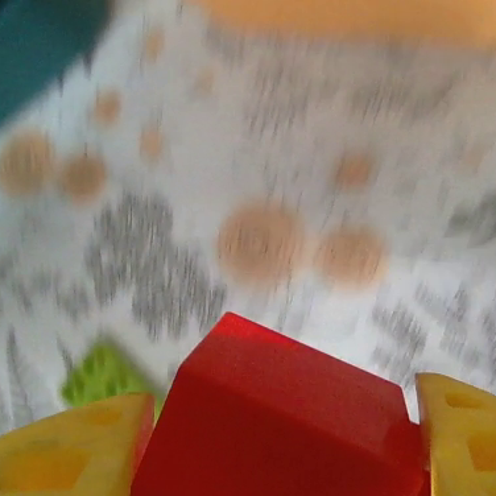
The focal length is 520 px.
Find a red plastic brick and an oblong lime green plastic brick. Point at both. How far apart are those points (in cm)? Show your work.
Red plastic brick: pixel (279, 437), depth ≈ 7.0 cm
Oblong lime green plastic brick: pixel (106, 375), depth ≈ 23.4 cm
Difference across the image ≈ 8.6 cm
Depth difference = 23.4 - 7.0 = 16.4 cm
Total distance = sqrt(difference across the image^2 + depth difference^2) = sqrt(8.6^2 + 16.4^2) = 18.5 cm
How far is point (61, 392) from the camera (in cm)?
24.0
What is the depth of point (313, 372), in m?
0.083
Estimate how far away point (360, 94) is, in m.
0.237
